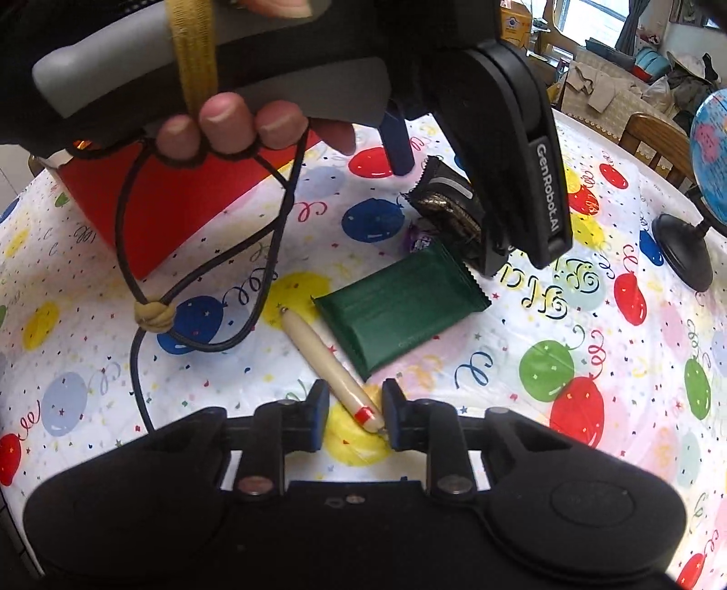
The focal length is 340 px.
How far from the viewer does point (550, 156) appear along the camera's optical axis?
0.09 m

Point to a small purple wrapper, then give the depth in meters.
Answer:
(416,238), 0.218 meters

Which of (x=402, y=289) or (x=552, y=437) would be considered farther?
(x=402, y=289)

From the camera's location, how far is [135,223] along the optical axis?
7.13 inches

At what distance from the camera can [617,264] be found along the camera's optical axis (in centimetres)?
21.4

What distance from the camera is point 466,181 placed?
0.656 feet

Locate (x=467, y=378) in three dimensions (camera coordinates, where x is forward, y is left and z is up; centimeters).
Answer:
(17.2, -5.9, -3.7)

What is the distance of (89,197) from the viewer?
0.14 meters

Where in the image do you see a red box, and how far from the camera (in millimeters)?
[164,200], 191 millimeters

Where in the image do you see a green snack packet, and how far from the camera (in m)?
(400, 309), 0.182 m

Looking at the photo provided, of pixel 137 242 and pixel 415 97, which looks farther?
pixel 137 242

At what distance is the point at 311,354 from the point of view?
17.3cm

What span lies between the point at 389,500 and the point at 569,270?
8.88 inches

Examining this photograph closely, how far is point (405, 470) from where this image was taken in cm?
15.0

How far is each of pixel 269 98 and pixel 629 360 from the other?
0.824ft

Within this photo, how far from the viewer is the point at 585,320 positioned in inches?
7.44

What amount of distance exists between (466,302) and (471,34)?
0.14m

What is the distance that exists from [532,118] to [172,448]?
0.14m

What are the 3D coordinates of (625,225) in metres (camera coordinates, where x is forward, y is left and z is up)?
(0.239, -0.256, 0.080)

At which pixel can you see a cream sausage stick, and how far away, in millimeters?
[327,359], 171 millimeters

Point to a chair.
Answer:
[654,145]

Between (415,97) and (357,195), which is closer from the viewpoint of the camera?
(415,97)
